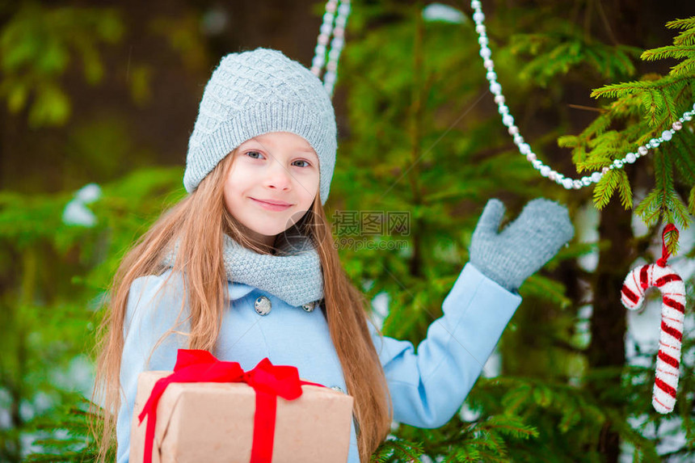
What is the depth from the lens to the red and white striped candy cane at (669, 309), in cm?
261.5
